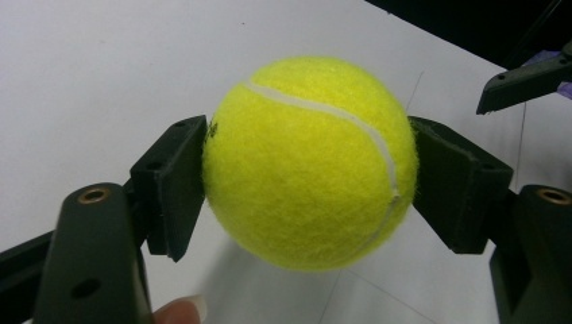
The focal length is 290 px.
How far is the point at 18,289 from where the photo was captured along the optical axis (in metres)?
0.063

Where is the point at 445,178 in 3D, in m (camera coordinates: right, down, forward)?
(0.046, 0.005, 0.085)

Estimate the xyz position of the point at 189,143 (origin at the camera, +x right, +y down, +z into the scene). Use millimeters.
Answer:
(-29, -5, 87)

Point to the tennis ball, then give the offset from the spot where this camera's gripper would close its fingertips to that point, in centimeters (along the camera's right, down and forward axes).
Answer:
(309, 162), offset (0.0, 0.5, -5.0)

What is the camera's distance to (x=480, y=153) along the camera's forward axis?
7.9cm

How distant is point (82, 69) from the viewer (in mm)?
188

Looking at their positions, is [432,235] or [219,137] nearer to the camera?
[219,137]

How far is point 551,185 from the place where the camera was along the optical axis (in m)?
0.219

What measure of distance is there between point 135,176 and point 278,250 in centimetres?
4.0

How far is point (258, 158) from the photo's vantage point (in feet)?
0.199

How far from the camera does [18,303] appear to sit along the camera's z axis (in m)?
0.063

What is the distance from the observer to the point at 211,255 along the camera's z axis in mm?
148

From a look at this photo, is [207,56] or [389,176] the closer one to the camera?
[389,176]

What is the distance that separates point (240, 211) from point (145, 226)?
1.11 inches

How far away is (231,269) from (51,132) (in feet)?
0.415

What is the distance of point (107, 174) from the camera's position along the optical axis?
158mm

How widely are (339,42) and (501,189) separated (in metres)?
0.211

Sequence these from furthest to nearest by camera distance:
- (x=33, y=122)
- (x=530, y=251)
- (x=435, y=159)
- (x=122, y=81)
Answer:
(x=122, y=81) → (x=33, y=122) → (x=435, y=159) → (x=530, y=251)
